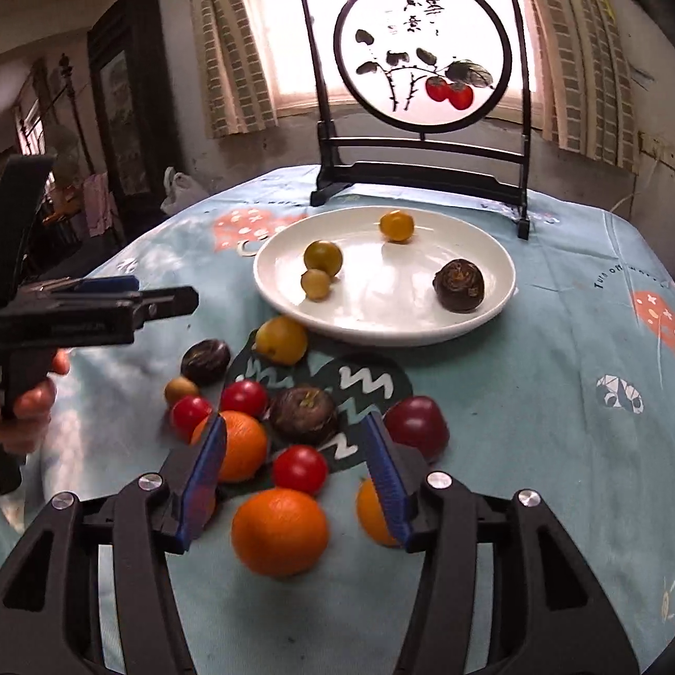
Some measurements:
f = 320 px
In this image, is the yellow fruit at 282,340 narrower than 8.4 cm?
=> yep
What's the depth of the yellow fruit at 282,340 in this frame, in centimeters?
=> 23.2 cm
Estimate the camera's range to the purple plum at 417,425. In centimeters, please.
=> 15.4 cm
